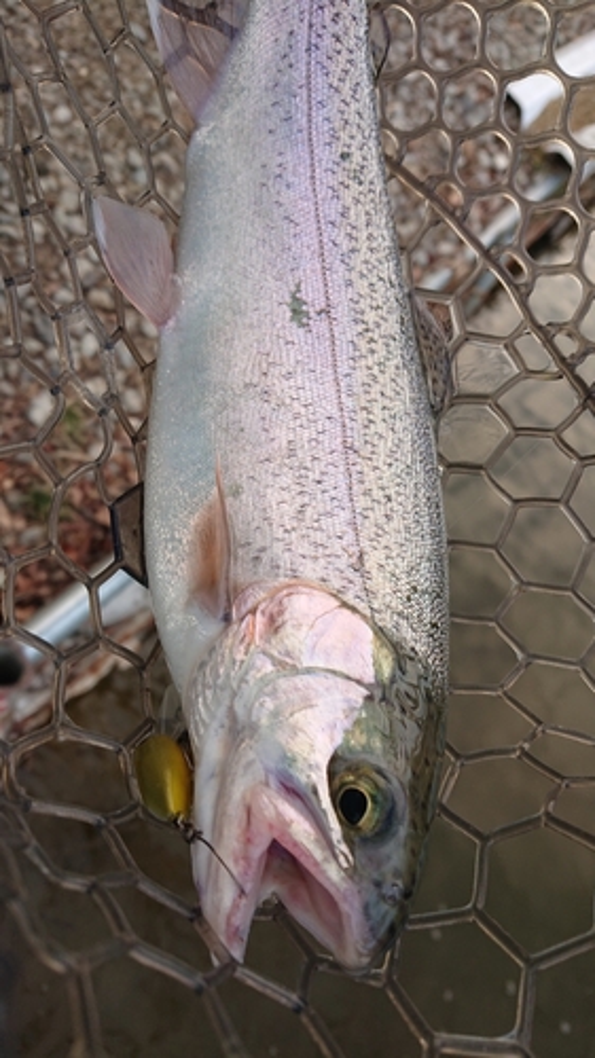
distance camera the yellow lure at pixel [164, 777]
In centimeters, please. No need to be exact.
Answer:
Roughly 35 cm from the viewpoint.
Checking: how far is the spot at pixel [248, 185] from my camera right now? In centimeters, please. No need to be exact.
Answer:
It's 38 cm away.
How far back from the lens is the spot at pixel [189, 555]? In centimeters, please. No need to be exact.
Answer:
That's 37 cm.
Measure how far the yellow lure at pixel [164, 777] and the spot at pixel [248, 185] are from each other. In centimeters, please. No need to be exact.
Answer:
About 16 cm, straight-line.
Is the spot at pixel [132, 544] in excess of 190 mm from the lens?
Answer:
Yes.
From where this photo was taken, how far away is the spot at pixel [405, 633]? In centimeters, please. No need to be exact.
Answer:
The spot at pixel [405, 633] sits about 36 cm away.
